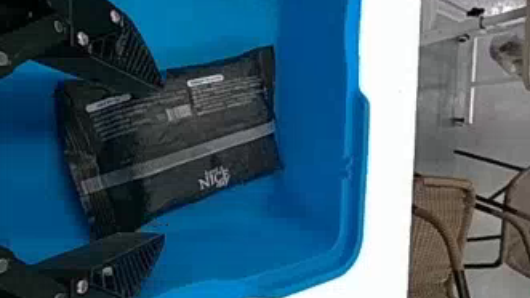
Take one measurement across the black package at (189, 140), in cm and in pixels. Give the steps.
Actual span ~ 12.5 cm
Endpoints: (67, 162), (272, 126)
Span in pixels = sqrt((272 - 67)**2 + (162 - 126)**2) = 208 px
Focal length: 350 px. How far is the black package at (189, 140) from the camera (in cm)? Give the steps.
Depth = focal length * actual span / span in pixels = 350 * 12.5 / 208 = 21.0 cm
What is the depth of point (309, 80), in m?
0.253
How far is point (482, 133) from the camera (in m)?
2.268
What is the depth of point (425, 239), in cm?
114.5
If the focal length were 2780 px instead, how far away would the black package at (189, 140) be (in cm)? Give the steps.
Depth = focal length * actual span / span in pixels = 2780 * 12.5 / 208 = 167.1 cm
